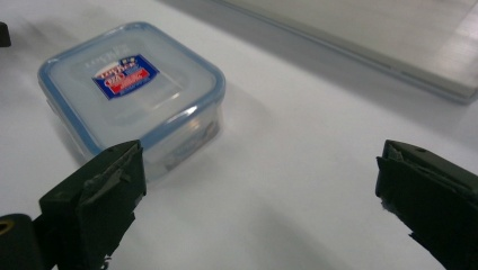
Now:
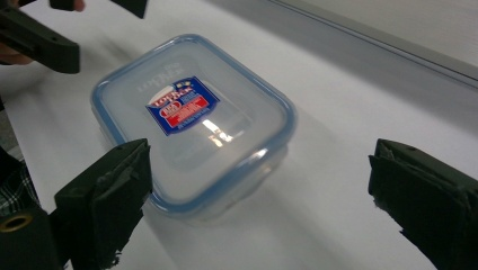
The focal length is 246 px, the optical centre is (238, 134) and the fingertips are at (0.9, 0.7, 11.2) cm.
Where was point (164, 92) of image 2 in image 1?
[110, 67]
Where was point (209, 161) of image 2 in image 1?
[144, 118]
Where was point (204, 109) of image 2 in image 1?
[145, 79]
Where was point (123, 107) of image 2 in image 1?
[70, 80]
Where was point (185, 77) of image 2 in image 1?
[131, 54]
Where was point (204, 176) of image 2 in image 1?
[139, 129]
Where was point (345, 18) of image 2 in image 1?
[280, 15]
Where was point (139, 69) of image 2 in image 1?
[88, 49]
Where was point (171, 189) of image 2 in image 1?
[109, 141]
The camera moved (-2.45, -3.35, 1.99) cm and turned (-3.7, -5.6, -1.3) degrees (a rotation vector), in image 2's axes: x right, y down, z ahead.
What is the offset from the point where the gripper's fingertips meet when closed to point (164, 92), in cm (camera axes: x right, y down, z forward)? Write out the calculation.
In image 1: (110, 67)
Lens distortion: small
Without the rotation = (110, 67) rotated by (3.7, 5.6, 1.3) degrees = (139, 50)
Shift in y = 50 - 92 = -42 px
Pixels from centre = 50 - 134 = -84 px
Depth = (focal length × move down - pixels from centre × move ahead) / shift = (246 × (-3.35) - (-84) × 1.99) / (-42) = (-824.1 - (-167.16)) / (-42) = -656.94 / (-42) = 15.6 cm
Right of the camera = (x - centre x) × depth / focal length = (164 - 238) × 15.6 / 246 = -4.7 cm
Down from the camera = (y - centre y) × depth / focal length = (92 - 134) × 15.6 / 246 = -2.7 cm
From the fingertips = (right, down, depth) - fingertips = (-4.7, -2.7, 15.6) - (0.9, 0.7, 11.2) = (-5.6, -3.4, 4.4) cm
Would closing now pinch that exact spot? no
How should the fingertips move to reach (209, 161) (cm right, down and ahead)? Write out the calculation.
In image 1: (144, 118)
Lens distortion: small
Without the rotation = (144, 118) rotated by (3.7, 5.6, 1.3) degrees = (171, 101)
Shift in y = 101 - 161 = -60 px
Pixels from centre = 101 - 134 = -33 px
Depth = (focal length × move down - pixels from centre × move ahead) / shift = (246 × (-3.35) - (-33) × 1.99) / (-60) = (-824.1 - (-65.67)) / (-60) = -758.43 / (-60) = 12.6 cm
Right of the camera = (x - centre x) × depth / focal length = (209 - 238) × 12.6 / 246 = -1.5 cm
Down from the camera = (y - centre y) × depth / focal length = (161 - 134) × 12.6 / 246 = 1.4 cm
From the fingertips = (right, down, depth) - fingertips = (-1.5, 1.4, 12.6) - (0.9, 0.7, 11.2) = (-2.4, 0.7, 1.4) cm
Would closing now pinch that exact spot? maybe
